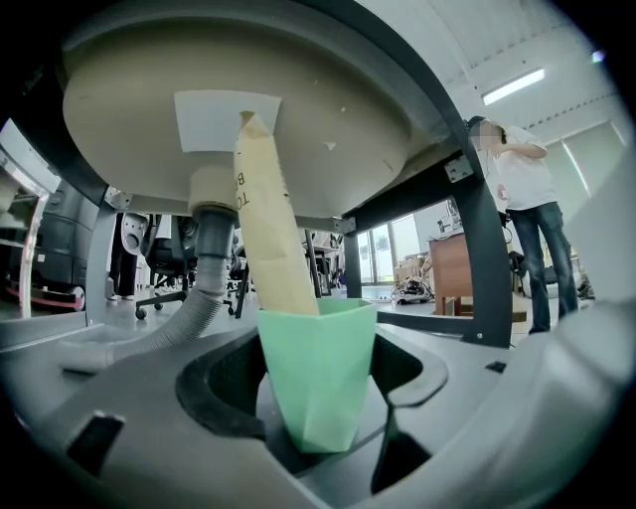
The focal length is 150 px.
> distance from the spot at pixel (446, 248) to the spot at pixel (328, 202)? Report lengths in mm. Number only.
856
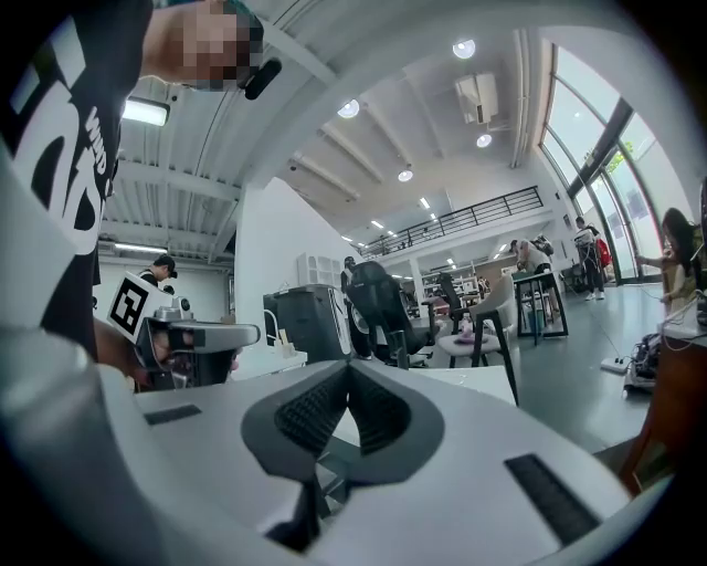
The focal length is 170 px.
> distance from the spot at pixel (499, 295) to the spot at pixel (315, 336)? Report lengths in mm. Number only.
1481
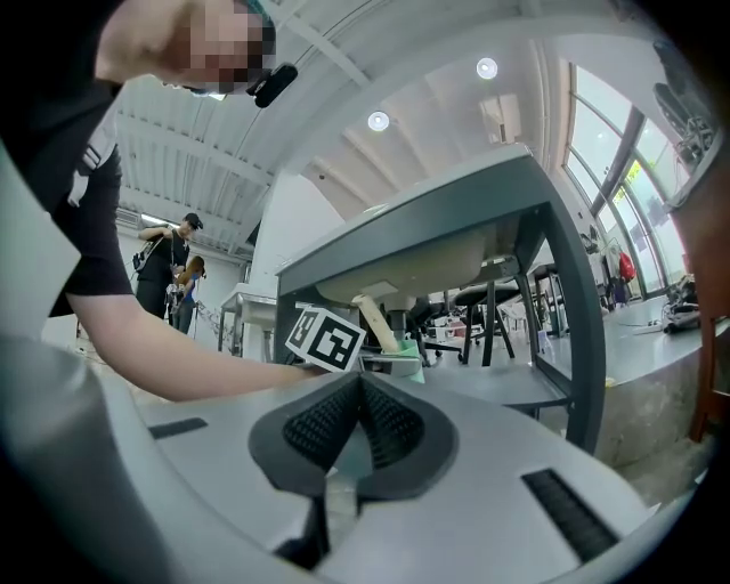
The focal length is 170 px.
> distance from the spot at pixel (276, 140) to the spot at pixel (256, 183)? Report lengths in mm. Number only.
704
